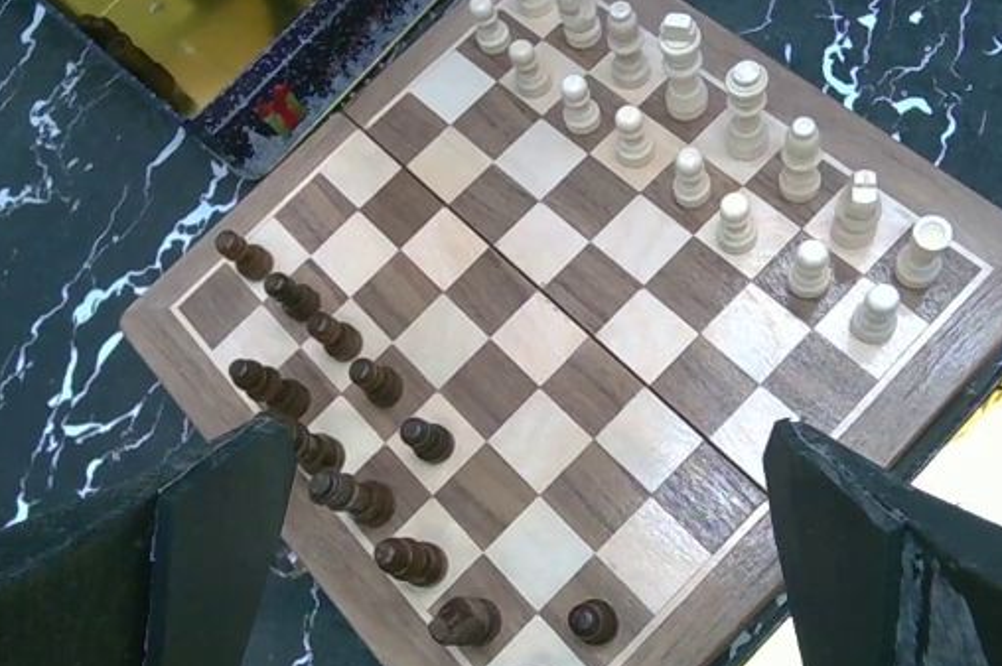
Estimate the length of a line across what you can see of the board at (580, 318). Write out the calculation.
Real size: about 28.2 cm
Edges: (324, 586), (804, 85)
Apparent size = sqrt((804 - 324)^2 + (586 - 85)^2) = 694 px
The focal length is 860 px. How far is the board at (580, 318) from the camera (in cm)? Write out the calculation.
Depth = focal length * real size / apparent size = 860 * 28.2 / 694 = 34.9 cm
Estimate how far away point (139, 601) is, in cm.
9.5
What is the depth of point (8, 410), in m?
0.416
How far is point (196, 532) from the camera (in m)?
0.110
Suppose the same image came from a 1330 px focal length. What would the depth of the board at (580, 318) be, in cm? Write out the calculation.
Depth = focal length * real size / apparent size = 1330 * 28.2 / 694 = 54.0 cm
